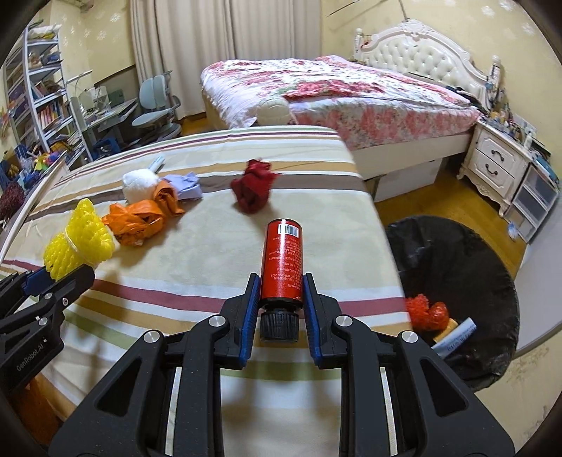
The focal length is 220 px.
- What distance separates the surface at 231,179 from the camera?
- approx. 24.2 centimetres
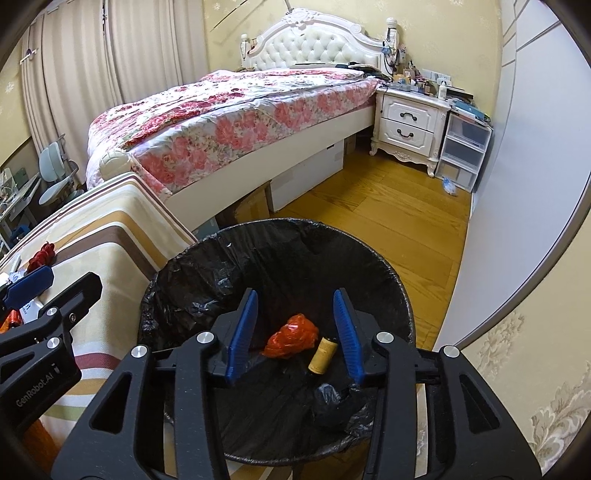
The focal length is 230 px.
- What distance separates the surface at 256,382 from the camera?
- approx. 24.4 centimetres
